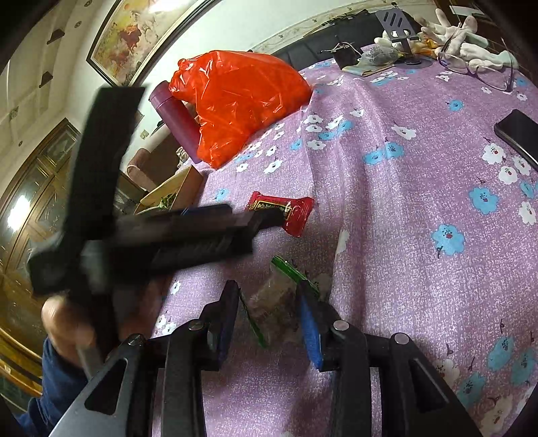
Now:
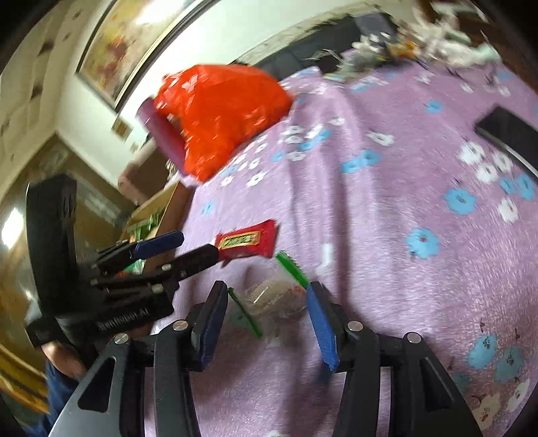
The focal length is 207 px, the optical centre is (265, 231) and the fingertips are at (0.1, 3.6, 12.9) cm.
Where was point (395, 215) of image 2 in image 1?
[421, 209]
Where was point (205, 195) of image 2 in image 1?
[219, 181]
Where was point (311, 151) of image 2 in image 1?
[332, 142]
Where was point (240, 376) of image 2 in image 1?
[253, 372]
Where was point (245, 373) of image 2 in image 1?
[259, 369]
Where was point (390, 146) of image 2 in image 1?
[414, 140]
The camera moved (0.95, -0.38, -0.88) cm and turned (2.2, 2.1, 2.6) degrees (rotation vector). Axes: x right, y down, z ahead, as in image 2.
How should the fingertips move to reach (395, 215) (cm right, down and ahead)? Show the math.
Match in image 1: (421, 209)
Lens distortion: too large to triangulate
Depth by eye ~ 12.1 cm
Right of the camera ~ 8.9 cm
Down from the camera ~ -1.1 cm
From the fingertips = (right, down, depth) - fingertips = (8.9, -1.1, 12.1) - (0.1, 3.6, 12.9) = (8.8, -4.7, -0.8) cm
Between the fingers? no
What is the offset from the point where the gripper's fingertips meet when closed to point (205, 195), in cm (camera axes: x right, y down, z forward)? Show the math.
Match in image 1: (219, 181)
Lens distortion: small
Corrected for the turn = (219, 181) rotated by (-2.2, -2.1, -2.6) degrees = (209, 191)
Parallax in x = 209 - 205 = 4 px, too small to triangulate
Depth by eye ~ 32.7 cm
Right of the camera ~ -9.8 cm
Down from the camera ~ -6.1 cm
From the fingertips = (right, down, depth) - fingertips = (-9.8, -6.1, 32.7) - (0.1, 3.6, 12.9) = (-9.9, -9.7, 19.8) cm
Between the fingers? no
